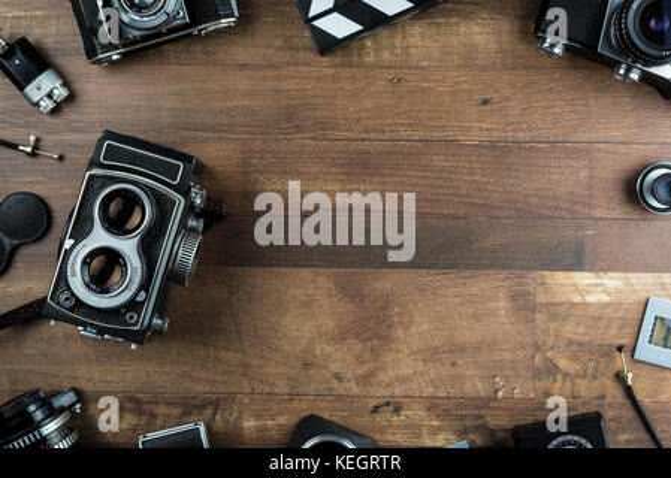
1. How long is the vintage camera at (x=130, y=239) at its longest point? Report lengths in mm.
140 mm.
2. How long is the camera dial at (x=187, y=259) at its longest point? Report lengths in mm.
37 mm.
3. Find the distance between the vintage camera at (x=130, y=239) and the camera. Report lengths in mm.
695 mm.
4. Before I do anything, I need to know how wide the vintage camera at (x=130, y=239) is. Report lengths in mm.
93 mm.
